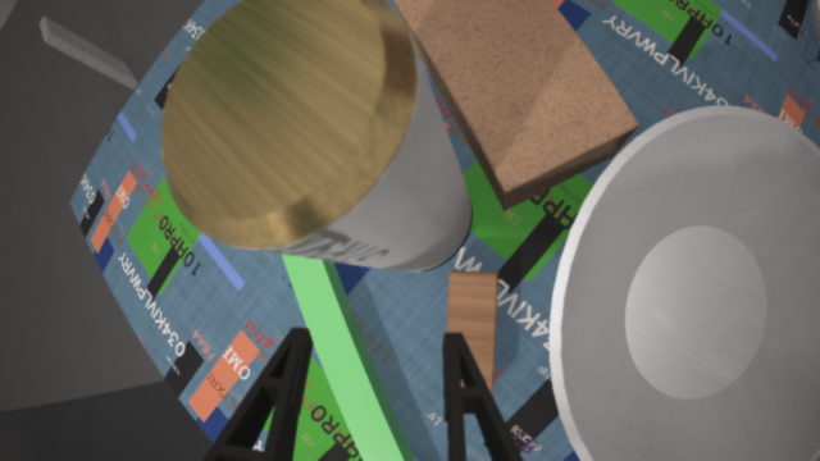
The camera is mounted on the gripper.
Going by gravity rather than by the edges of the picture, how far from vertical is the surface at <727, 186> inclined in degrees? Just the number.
43
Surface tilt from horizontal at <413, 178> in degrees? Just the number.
90
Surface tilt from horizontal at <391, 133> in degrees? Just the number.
45
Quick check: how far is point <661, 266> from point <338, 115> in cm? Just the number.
16.1
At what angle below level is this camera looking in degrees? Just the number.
75
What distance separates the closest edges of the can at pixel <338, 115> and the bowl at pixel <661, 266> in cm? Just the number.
3.7
